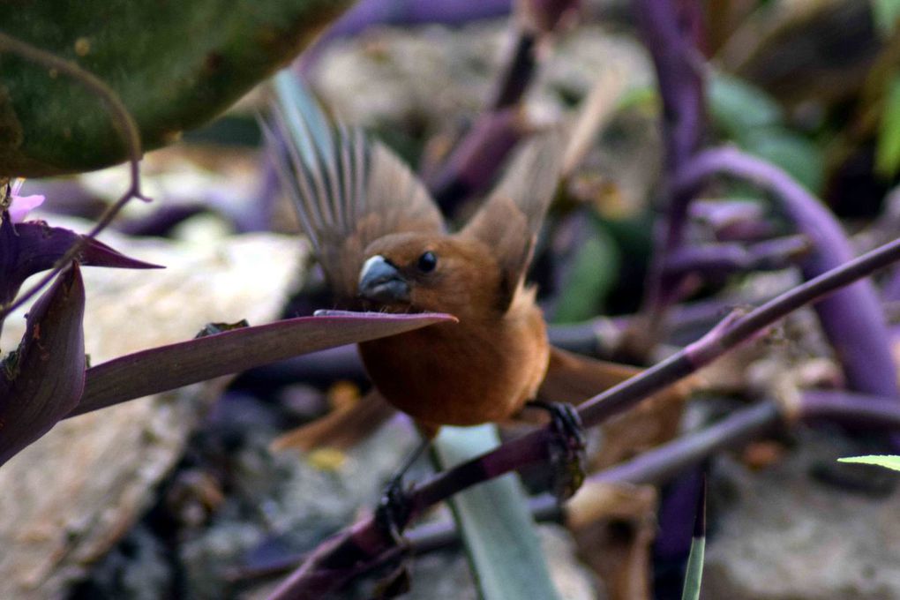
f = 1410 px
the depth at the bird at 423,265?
35.7 centimeters.

